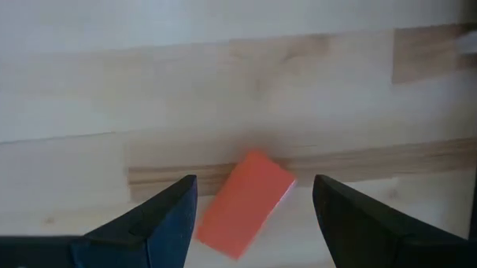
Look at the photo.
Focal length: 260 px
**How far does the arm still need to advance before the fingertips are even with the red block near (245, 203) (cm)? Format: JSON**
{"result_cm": 2.5}

